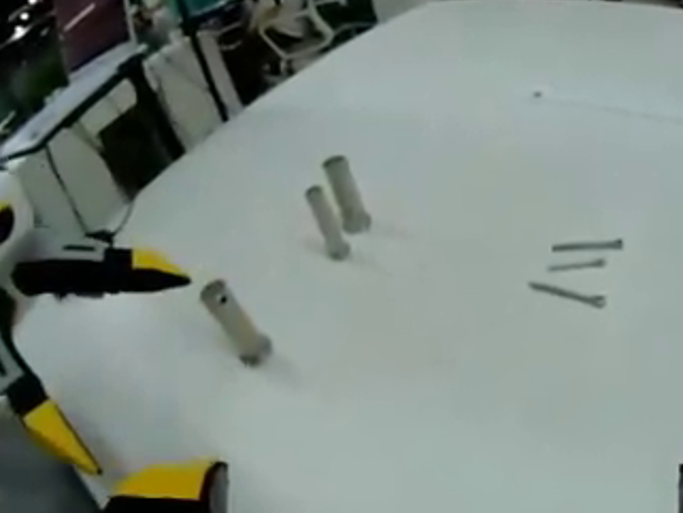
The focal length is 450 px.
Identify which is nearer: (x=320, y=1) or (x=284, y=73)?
(x=284, y=73)

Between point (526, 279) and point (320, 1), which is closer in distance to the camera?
point (526, 279)

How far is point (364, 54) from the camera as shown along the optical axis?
779 millimetres

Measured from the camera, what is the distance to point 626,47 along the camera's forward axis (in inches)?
21.22

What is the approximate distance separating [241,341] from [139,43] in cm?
60.1

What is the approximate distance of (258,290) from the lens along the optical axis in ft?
1.214

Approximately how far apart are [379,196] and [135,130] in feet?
6.100

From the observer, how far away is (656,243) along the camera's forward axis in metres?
0.267

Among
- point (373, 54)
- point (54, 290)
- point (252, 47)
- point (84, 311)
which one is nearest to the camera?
point (54, 290)

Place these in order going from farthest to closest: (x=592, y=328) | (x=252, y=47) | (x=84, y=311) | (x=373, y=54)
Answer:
(x=252, y=47) → (x=373, y=54) → (x=84, y=311) → (x=592, y=328)

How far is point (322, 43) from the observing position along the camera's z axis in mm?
2260

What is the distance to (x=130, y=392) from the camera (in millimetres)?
333

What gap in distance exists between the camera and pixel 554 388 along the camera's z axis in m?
0.223

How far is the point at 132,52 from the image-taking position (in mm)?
642

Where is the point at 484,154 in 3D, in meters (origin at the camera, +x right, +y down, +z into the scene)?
(0.134, -0.099, 0.413)

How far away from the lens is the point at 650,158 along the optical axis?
0.336 metres

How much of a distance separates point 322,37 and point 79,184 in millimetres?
1425

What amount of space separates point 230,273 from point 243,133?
327 millimetres

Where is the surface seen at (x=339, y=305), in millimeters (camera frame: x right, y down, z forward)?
(-2, 35, 326)

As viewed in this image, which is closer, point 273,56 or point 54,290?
point 54,290

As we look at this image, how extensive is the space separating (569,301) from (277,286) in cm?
22.1

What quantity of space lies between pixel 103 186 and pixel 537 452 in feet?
6.705

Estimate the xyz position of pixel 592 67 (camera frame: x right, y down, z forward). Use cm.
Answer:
(32.6, -26.4, 50.8)
